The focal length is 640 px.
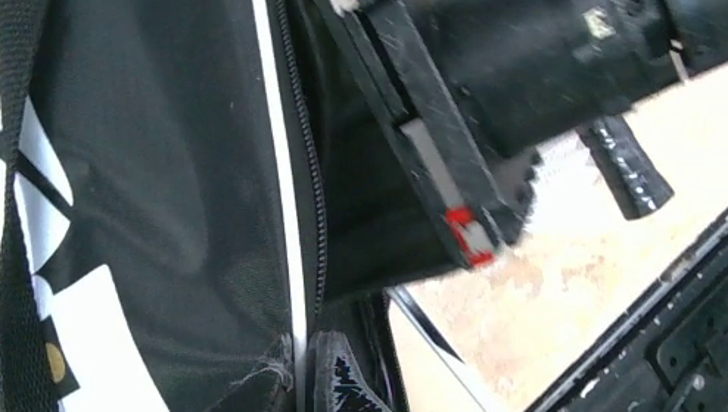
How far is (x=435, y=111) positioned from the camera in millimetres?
178

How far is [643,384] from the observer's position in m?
0.412

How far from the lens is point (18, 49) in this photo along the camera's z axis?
23.4cm

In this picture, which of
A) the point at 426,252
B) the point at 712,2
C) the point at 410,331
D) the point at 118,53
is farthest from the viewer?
the point at 410,331

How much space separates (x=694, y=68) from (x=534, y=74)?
40 mm

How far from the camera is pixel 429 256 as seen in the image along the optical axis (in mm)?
210

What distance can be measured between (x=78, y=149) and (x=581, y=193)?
0.297 meters

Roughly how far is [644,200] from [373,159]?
0.209 meters

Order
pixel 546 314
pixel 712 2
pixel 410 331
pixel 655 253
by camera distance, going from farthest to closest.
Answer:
1. pixel 655 253
2. pixel 546 314
3. pixel 410 331
4. pixel 712 2

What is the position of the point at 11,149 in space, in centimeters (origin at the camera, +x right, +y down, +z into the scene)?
(-13.5, -2.2, 23.9)

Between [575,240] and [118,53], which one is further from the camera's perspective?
[575,240]

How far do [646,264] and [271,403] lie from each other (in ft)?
1.252

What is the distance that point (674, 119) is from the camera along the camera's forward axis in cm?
43.4

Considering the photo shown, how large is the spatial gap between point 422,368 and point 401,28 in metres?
0.238

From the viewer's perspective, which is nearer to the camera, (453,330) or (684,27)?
(684,27)

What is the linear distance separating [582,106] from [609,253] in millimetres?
259

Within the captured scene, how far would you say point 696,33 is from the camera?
0.158m

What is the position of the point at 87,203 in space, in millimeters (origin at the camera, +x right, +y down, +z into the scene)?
(-107, -1, 242)

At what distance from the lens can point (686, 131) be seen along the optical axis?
43.7 cm

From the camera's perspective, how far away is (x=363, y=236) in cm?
22.3

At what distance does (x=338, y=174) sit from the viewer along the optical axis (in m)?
0.217

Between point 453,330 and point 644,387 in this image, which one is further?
point 644,387

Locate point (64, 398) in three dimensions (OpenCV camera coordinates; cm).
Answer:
(-11.9, 7.6, 24.4)
